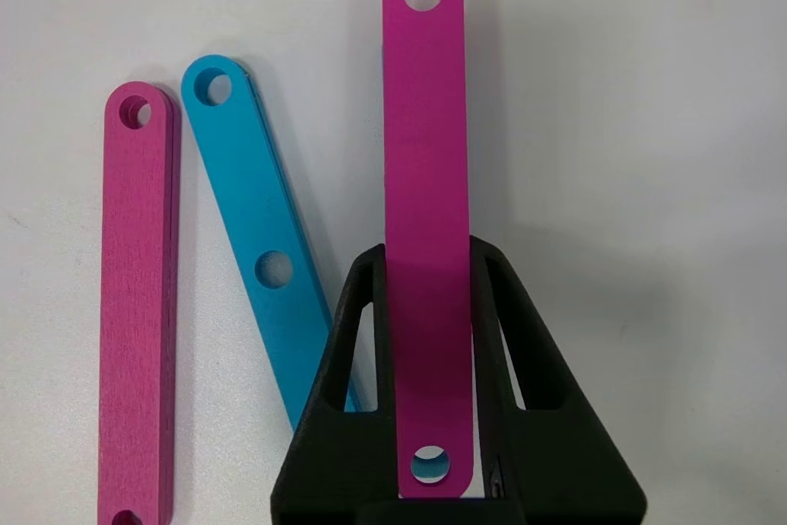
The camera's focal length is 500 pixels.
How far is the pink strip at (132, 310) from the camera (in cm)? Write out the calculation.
Real size ≈ 2.0 cm
Opposite edges: (100, 310), (176, 312)
Apparent size = sqrt((176 - 100)^2 + (312 - 310)^2) = 76 px
Depth = focal length * real size / apparent size = 500 * 2.0 / 76 = 13.2 cm
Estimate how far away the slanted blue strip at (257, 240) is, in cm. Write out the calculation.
Real size ≈ 1.9 cm
Opposite edges: (232, 249), (301, 226)
Apparent size = sqrt((301 - 232)^2 + (249 - 226)^2) = 73 px
Depth = focal length * real size / apparent size = 500 * 1.9 / 73 = 13.0 cm
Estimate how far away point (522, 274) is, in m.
0.130
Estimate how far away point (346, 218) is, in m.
0.134
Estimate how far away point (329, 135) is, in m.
0.134
